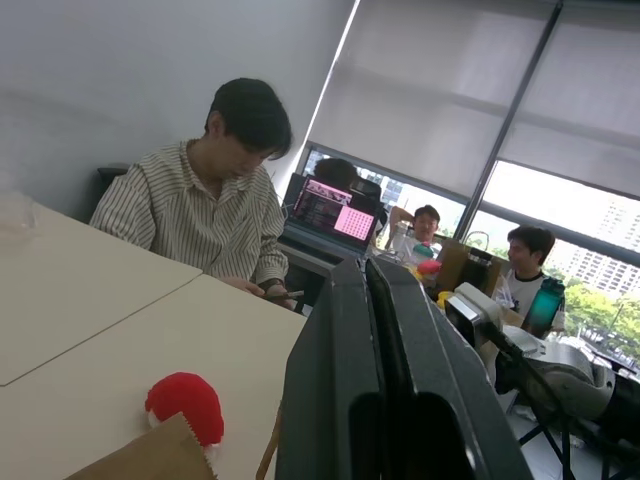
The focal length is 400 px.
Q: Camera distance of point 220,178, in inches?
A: ~40 in
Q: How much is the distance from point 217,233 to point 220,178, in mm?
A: ~141 mm
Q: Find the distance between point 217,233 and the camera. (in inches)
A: ~40 in
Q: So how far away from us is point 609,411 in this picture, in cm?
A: ~37 cm
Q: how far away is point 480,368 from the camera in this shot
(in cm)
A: ~6 cm
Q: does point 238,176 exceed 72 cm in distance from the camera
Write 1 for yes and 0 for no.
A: 1
